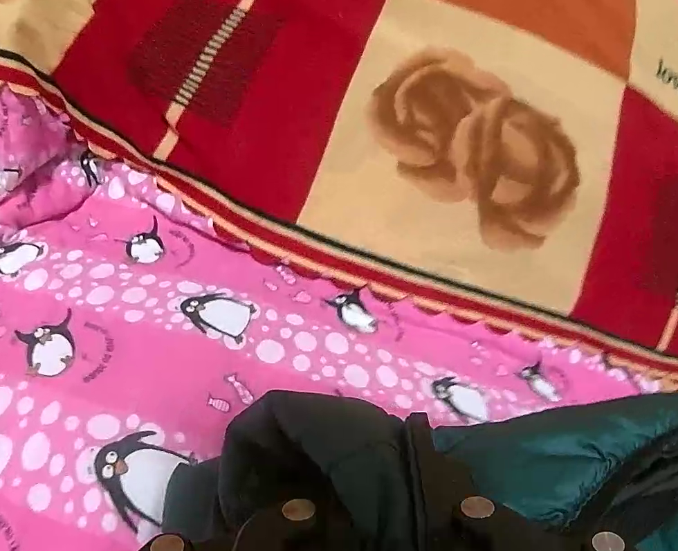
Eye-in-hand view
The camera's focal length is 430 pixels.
depth reading for the spot at pixel (x=468, y=16):
0.35 meters
camera-to-pink penguin-print blanket at pixel (x=41, y=317) distance:
0.23 meters
measured depth of the spot at pixel (x=95, y=154):
0.34 meters
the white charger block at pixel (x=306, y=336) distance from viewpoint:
No white charger block visible
